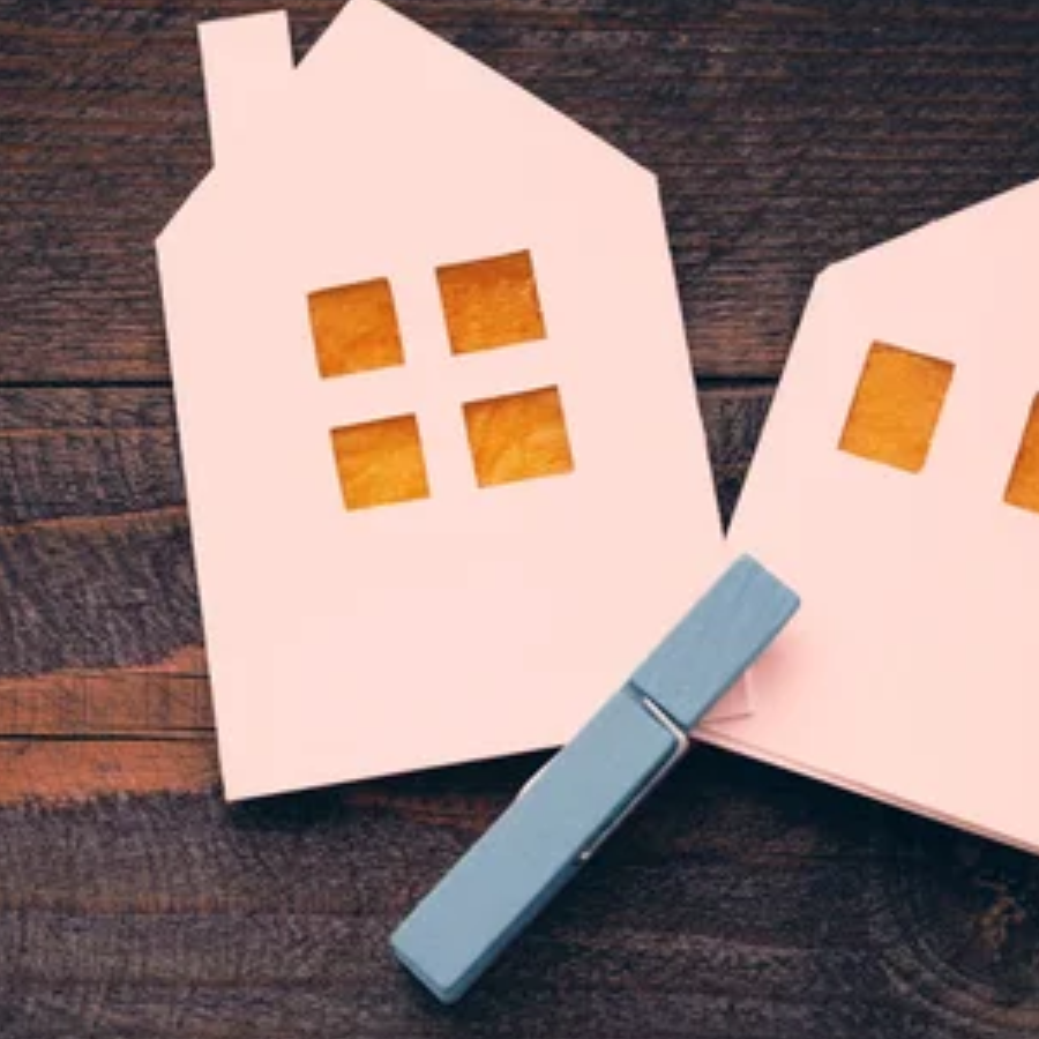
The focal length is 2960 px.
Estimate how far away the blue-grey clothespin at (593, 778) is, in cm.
38.2
